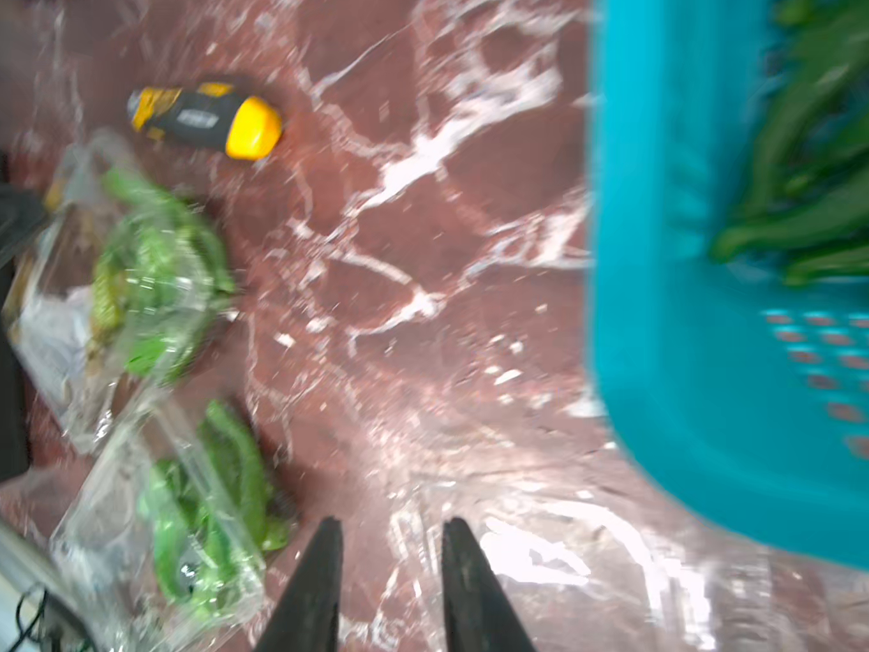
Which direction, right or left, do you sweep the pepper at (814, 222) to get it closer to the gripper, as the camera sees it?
Left
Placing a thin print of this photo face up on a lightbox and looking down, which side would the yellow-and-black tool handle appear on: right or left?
Left
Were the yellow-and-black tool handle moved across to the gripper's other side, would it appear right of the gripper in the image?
Yes
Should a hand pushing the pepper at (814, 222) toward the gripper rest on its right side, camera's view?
Yes
